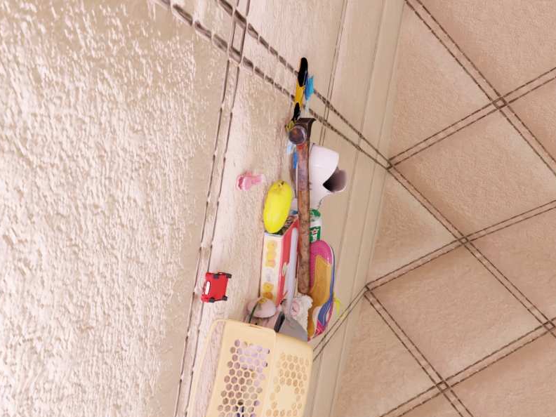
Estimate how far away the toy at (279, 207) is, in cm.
110.8
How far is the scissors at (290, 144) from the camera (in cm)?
122.5
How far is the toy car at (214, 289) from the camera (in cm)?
86.9
